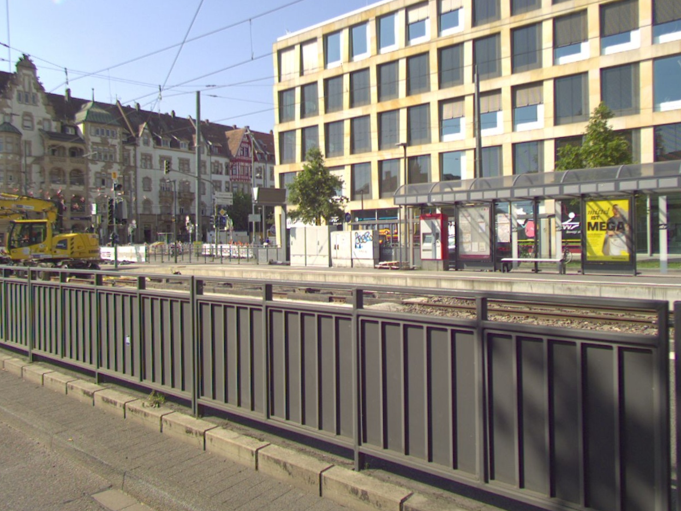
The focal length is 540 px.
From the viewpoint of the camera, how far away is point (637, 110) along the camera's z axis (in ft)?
103

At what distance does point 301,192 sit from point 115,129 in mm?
50877

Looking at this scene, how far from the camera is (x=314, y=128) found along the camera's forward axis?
47.3m

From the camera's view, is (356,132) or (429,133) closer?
(429,133)

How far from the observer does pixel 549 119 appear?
34.4m

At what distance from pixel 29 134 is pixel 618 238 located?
245 feet

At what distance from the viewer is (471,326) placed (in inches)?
379

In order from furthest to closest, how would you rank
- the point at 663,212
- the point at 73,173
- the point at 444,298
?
1. the point at 73,173
2. the point at 663,212
3. the point at 444,298

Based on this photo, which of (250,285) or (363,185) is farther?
(363,185)

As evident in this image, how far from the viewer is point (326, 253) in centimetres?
2263

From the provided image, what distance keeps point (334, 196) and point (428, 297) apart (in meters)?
24.5

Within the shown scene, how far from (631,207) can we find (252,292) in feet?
37.3

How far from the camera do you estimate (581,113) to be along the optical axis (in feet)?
109

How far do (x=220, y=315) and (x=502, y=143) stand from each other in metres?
31.8

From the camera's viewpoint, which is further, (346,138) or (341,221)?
(346,138)

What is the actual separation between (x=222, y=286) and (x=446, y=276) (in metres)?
7.61

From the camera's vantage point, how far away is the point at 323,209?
36256 mm

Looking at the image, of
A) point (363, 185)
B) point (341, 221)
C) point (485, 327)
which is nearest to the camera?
point (485, 327)

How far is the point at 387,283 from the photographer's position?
51.3 feet

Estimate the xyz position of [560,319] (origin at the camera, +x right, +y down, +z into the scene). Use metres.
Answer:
(4.11, 1.15, 10.39)

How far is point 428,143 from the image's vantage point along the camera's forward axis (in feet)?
132

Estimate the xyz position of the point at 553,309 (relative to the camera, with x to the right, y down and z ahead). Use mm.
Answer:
(4548, 1114, 11861)

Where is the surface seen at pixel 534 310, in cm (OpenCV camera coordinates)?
(426, 116, 1215)
